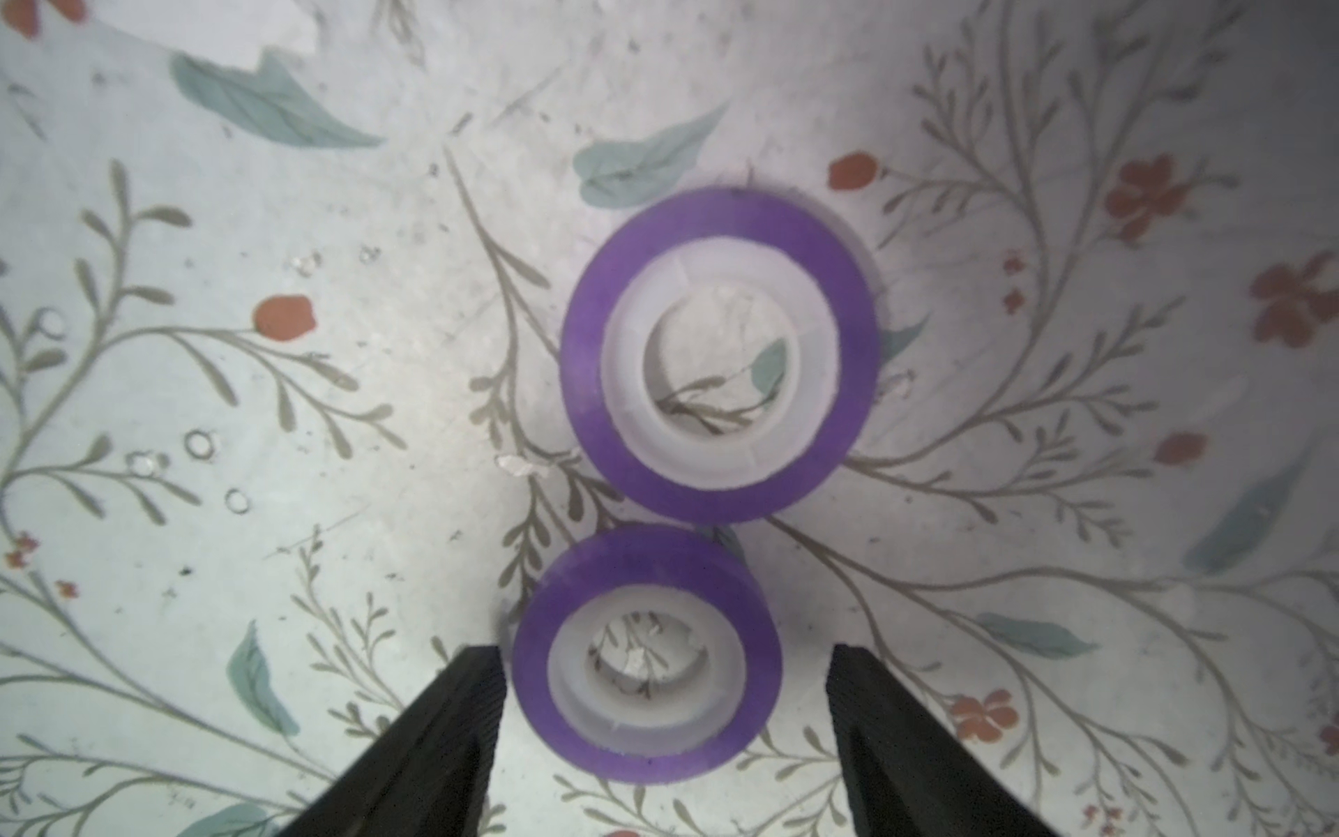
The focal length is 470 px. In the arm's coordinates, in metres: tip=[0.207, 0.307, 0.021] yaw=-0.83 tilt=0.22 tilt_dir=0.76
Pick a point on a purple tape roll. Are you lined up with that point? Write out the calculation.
Purple tape roll: pixel (625, 736)
Spot straight below the gripper: (666, 649)
Error right in the image: about -0.009 m
Error up in the image: about -0.017 m
Image right, in the arm's axes = (cos(yaw), sin(yaw)) = (cos(-0.83), sin(-0.83)) = (0.675, -0.738)
Image up, in the arm's axes = (-sin(yaw), cos(yaw)) = (0.738, 0.675)
Move = error right * image right + error up * image up = -0.009 * (0.675, -0.738) + (-0.017) * (0.738, 0.675) = (-0.019, -0.005) m
New position = tip + move = (0.207, 0.307) + (-0.019, -0.005) = (0.188, 0.302) m
Length of the move = sqrt((-0.019)^2 + (-0.005)^2) = 0.01965 m
Lined up (within 0.02 m)? 0.01965 < 0.02, so yes
